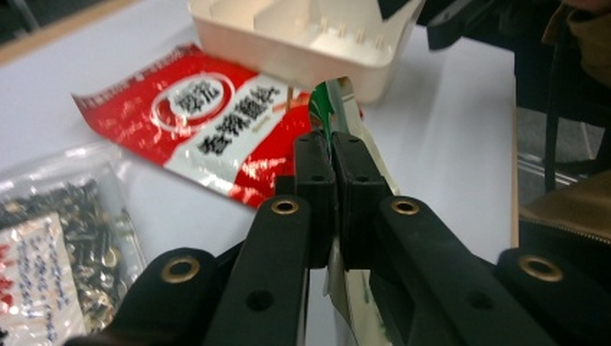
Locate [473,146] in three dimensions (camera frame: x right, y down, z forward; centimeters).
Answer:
(16.0, -2.5, 29.6)

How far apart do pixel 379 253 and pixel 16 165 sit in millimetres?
297

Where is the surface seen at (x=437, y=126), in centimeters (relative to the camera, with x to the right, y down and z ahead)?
(13.2, -4.7, 31.1)

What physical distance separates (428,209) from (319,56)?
0.24 meters

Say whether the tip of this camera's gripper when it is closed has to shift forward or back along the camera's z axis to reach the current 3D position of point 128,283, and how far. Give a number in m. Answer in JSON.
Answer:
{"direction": "forward", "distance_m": 0.075}

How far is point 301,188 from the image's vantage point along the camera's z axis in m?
0.08

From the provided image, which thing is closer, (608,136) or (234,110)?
(234,110)

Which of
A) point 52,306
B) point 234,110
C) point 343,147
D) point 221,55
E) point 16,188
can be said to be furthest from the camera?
point 221,55

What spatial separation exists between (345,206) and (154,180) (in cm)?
20.6

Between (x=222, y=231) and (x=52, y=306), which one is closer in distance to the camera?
(x=52, y=306)

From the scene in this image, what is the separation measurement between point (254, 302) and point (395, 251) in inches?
1.24

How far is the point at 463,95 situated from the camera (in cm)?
34.9

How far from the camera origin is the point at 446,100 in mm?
341

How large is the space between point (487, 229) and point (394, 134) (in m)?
0.12

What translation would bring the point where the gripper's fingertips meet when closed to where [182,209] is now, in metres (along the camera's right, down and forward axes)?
(-0.095, 0.032, 0.122)

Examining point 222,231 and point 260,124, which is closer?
point 222,231

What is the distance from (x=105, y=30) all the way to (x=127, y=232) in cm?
31.4

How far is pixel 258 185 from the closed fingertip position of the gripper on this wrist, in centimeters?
13.3

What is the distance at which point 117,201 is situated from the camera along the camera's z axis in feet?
0.72

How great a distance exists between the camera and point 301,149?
0.10 meters

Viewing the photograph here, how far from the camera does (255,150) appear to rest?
25.2 centimetres

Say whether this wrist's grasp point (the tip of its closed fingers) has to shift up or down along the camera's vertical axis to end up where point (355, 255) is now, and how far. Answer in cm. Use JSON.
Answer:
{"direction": "down", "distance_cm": 2.8}

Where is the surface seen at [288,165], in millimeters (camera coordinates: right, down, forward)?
(-13, -6, 243)

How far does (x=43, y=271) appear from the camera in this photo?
0.18 metres

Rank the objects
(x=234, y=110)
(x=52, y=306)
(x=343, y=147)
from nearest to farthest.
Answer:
(x=343, y=147) → (x=52, y=306) → (x=234, y=110)

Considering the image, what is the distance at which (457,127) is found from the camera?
0.31m

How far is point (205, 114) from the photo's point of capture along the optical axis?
0.28 metres
